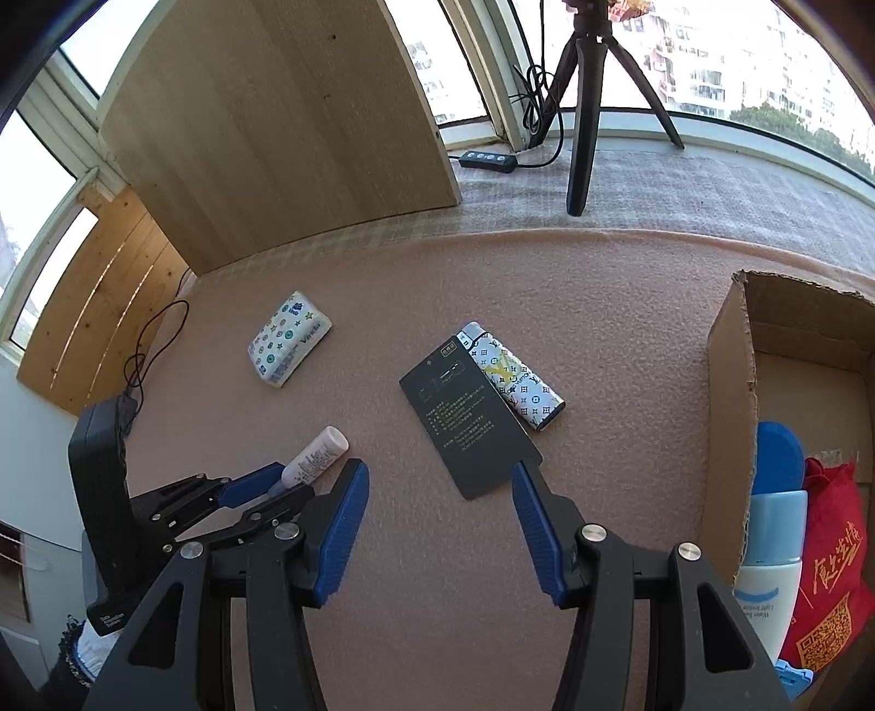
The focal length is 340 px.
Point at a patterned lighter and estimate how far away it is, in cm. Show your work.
Pixel: (520, 388)
Opposite edges: (495, 388), (520, 360)
Apparent size = sqrt((520 - 495)^2 + (388 - 360)^2) = 38 px
Physical size: about 2.2 cm
Depth = focal length * physical size / apparent size = 340 * 2.2 / 38 = 19.7 cm
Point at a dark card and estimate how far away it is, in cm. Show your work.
Pixel: (465, 421)
Opposite edges: (432, 442), (501, 397)
Apparent size = sqrt((501 - 432)^2 + (442 - 397)^2) = 82 px
Physical size: about 4.9 cm
Depth = focal length * physical size / apparent size = 340 * 4.9 / 82 = 20.3 cm
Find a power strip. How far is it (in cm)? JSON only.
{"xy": [486, 160], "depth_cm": 30.4}
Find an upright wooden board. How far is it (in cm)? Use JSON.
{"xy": [273, 126], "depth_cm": 24.7}
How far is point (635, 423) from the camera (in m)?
0.16
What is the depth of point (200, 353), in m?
0.37
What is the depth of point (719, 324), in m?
0.13
